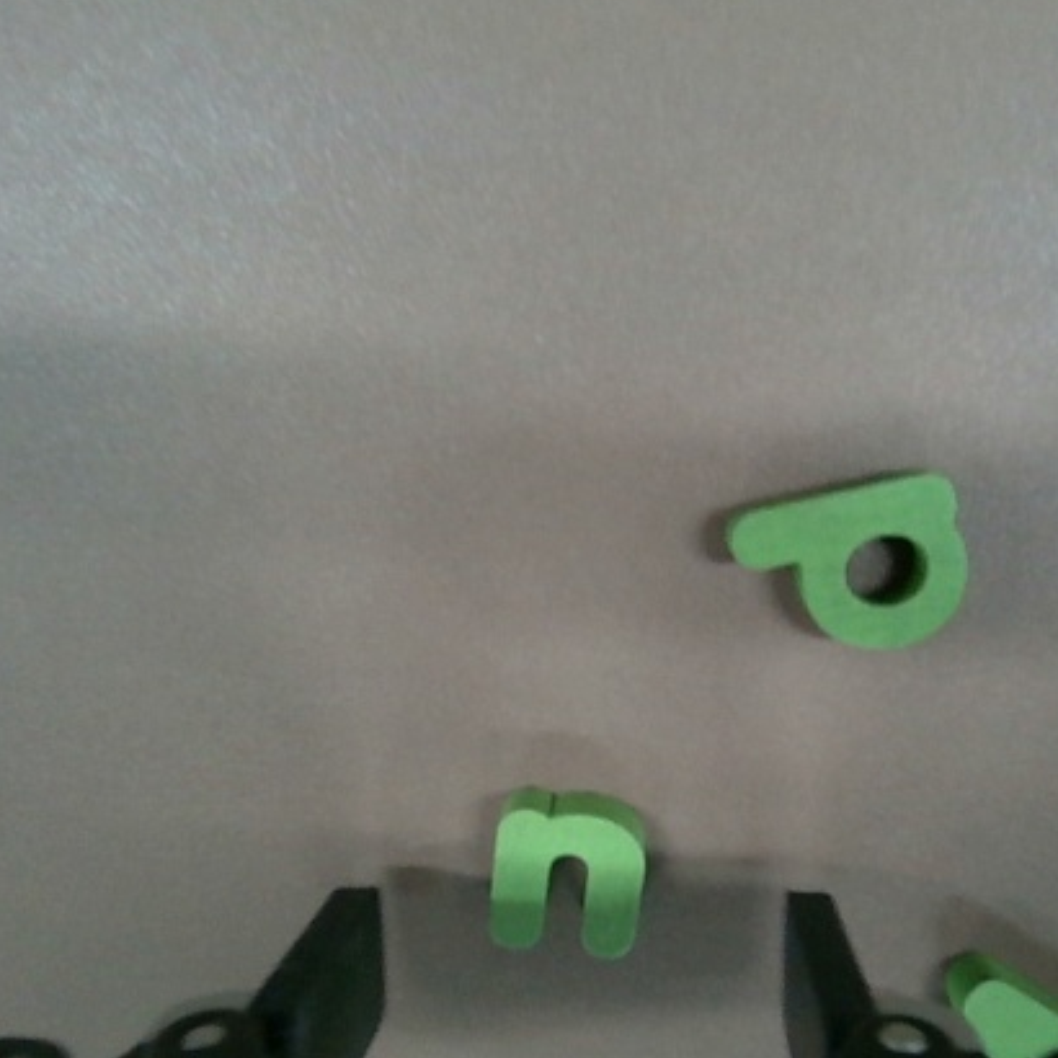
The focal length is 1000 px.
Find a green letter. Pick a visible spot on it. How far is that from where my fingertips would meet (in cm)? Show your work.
Where the fingertips would meet: pixel (580, 972), depth ≈ 16.4 cm
Green letter: pixel (545, 827), depth ≈ 15.2 cm
Forward = object depth − fingertip depth = 15.2 − 16.4 = -1.2 cm
Right of the fingertips ≈ -0.4 cm
Down from the fingertips ≈ -2.7 cm
Straight-line distance = √(forward² + right² + down²) = √((-1.2)² + (-0.4)² + (-2.7)²) = 3.0 cm
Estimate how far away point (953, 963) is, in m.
0.167
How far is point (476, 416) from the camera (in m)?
0.144
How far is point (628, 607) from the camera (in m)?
0.152
